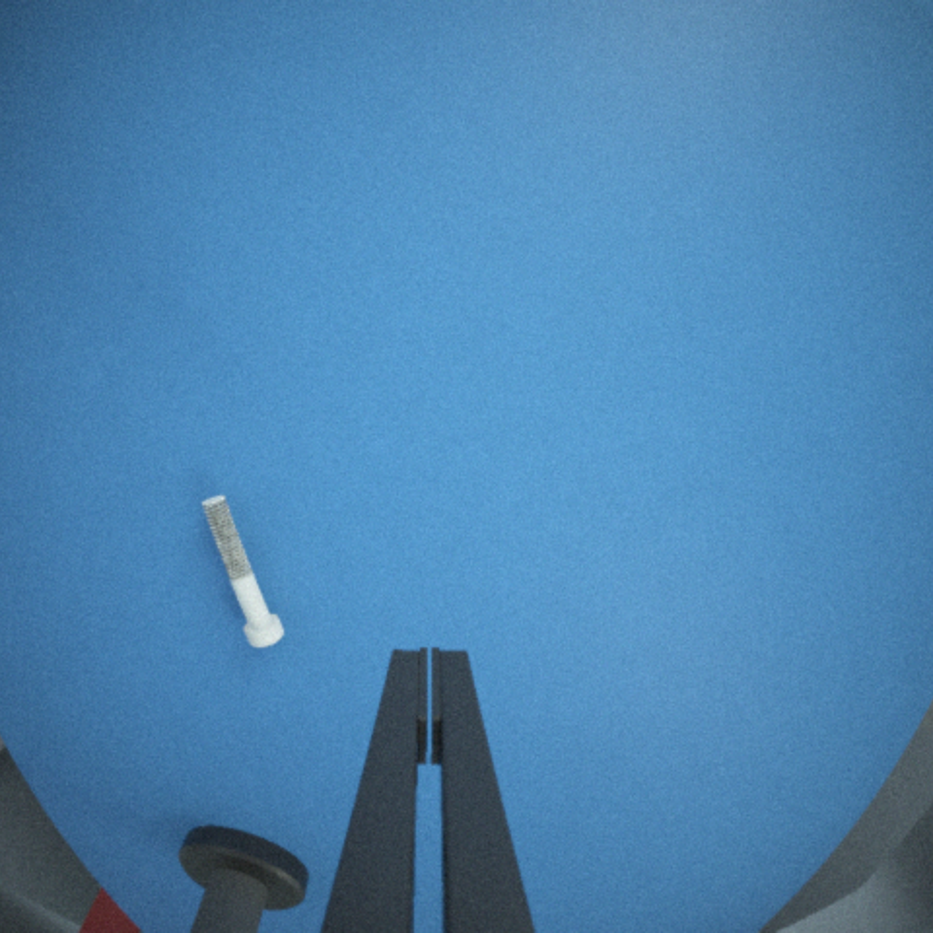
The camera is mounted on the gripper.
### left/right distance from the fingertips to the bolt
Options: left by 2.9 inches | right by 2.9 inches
left by 2.9 inches

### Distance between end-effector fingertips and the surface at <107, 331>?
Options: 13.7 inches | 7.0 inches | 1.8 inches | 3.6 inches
7.0 inches

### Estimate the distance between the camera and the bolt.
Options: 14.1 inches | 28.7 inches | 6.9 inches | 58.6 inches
6.9 inches

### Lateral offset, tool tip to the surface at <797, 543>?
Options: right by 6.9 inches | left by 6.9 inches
right by 6.9 inches

